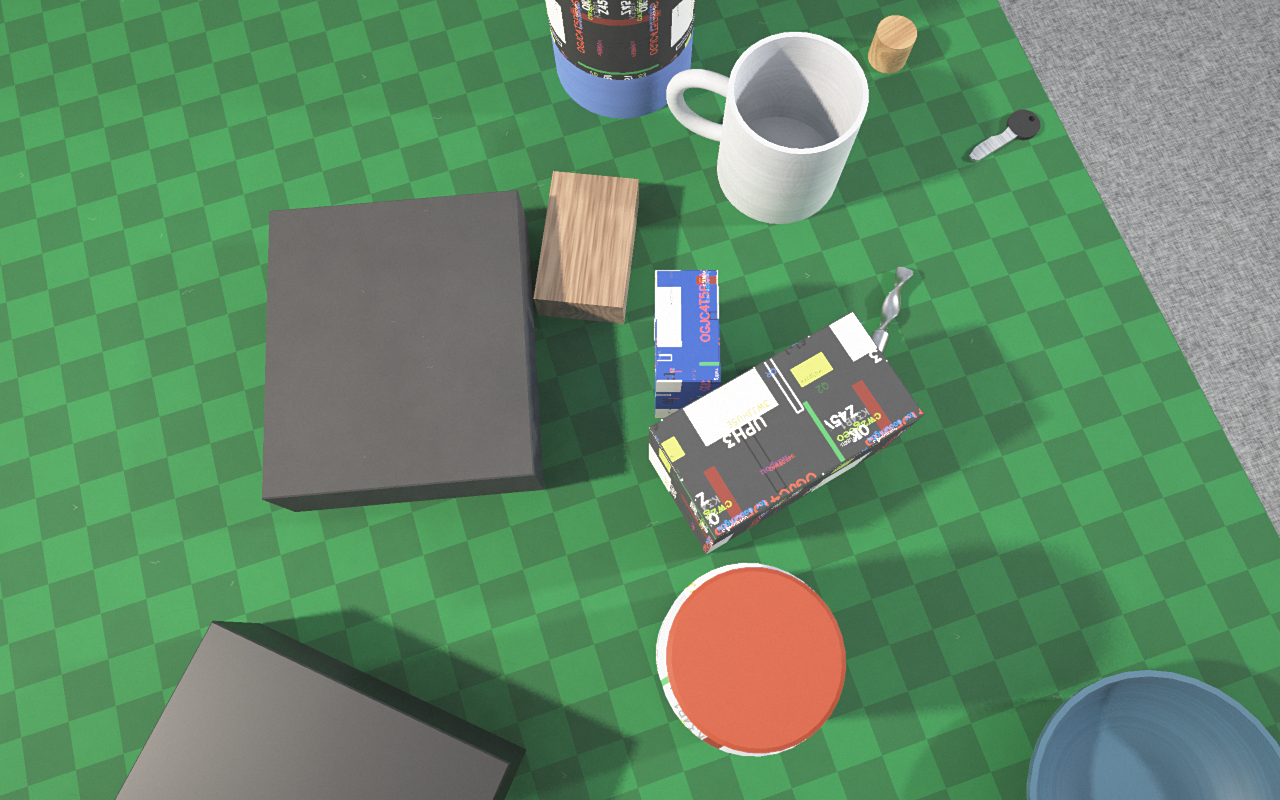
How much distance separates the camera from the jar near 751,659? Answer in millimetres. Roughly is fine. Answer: Around 341 mm
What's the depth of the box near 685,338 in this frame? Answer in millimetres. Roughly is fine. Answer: Around 446 mm
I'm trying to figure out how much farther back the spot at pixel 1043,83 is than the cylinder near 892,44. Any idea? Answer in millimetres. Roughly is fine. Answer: Around 1032 mm
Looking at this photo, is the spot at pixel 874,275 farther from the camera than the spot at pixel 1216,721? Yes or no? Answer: Yes
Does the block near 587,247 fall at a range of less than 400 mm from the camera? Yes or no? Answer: No
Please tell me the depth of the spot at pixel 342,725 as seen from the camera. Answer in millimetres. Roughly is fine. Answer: Around 414 mm
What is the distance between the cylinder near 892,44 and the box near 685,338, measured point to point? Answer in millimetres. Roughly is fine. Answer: Around 254 mm
